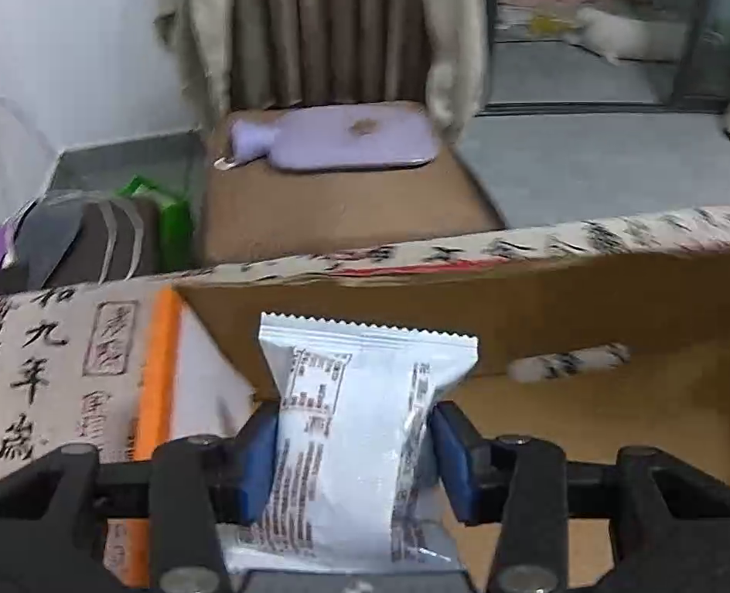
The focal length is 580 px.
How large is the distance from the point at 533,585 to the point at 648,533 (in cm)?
2.1

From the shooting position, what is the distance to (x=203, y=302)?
0.191 metres

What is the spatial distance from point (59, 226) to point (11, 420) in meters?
0.623

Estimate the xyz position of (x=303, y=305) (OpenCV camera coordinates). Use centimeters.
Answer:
(-2.2, 0.3, 20.2)

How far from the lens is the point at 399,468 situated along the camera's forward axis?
123 mm

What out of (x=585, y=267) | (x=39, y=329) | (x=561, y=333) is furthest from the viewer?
(x=39, y=329)

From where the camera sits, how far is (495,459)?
4.08 inches

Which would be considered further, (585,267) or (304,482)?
(585,267)

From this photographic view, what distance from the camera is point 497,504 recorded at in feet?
0.319

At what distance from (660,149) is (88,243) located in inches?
71.17

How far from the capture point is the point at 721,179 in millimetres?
1676

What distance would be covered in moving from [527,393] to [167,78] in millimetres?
1393

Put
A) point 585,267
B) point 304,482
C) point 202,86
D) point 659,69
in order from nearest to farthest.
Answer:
point 304,482, point 585,267, point 202,86, point 659,69

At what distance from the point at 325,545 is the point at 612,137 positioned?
199.4 cm

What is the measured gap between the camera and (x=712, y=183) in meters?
1.658

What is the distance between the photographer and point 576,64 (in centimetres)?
218.7

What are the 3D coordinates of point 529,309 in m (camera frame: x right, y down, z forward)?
(0.063, 0.005, 0.216)

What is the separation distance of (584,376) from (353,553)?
0.159m

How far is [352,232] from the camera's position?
717 millimetres

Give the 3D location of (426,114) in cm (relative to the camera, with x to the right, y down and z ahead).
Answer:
(10.6, -31.3, 95.8)

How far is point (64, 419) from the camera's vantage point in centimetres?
22.2

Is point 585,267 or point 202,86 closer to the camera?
point 585,267

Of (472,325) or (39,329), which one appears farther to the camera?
(39,329)
